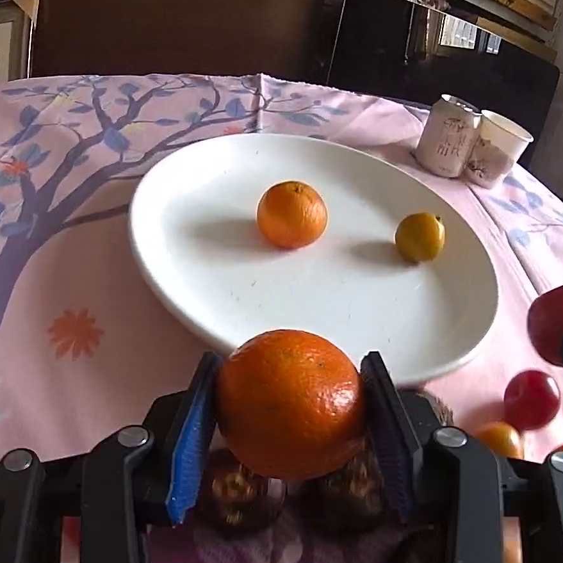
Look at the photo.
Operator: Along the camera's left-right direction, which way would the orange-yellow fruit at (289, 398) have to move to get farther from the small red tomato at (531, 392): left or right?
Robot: left
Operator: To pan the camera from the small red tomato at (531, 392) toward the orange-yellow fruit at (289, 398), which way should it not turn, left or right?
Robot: right
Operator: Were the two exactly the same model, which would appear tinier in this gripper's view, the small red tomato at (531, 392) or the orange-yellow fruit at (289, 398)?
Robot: the small red tomato
